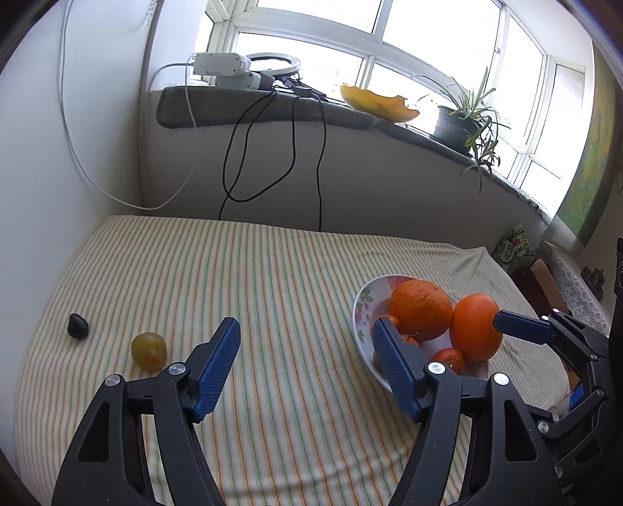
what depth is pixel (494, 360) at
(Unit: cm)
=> 23.2 cm.
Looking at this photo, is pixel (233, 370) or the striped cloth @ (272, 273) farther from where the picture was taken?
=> That's the striped cloth @ (272, 273).
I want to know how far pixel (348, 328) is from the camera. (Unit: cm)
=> 24.3 cm, roughly.
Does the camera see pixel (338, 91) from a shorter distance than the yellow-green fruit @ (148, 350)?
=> nope
